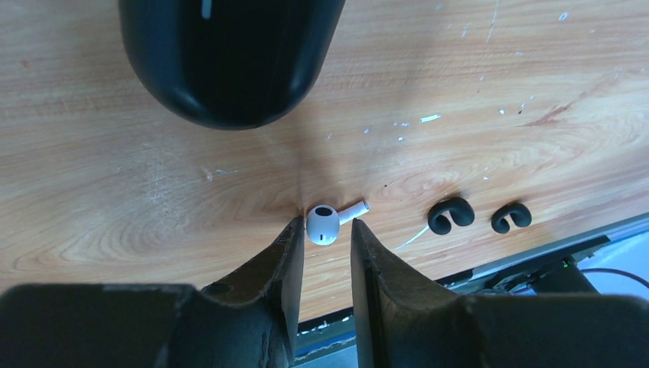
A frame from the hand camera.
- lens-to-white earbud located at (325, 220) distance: 15 cm
